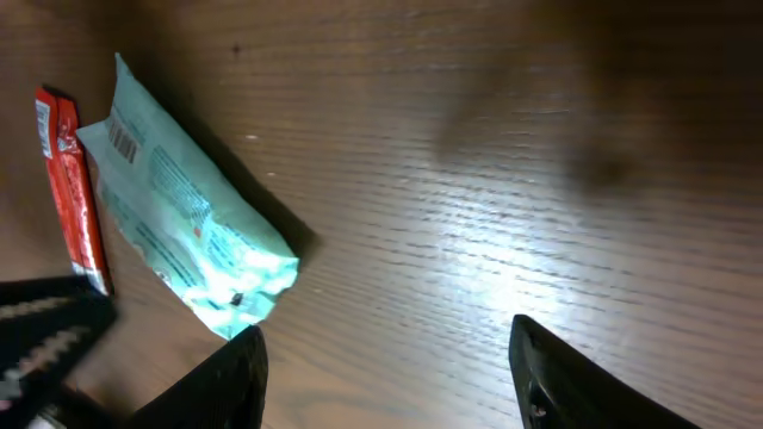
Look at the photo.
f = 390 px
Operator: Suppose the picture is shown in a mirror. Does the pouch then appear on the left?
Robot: no
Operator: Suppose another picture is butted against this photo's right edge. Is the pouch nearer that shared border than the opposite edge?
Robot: no
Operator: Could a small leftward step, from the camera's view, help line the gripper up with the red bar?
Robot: yes
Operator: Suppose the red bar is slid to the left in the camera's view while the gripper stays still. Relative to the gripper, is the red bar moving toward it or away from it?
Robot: away from it
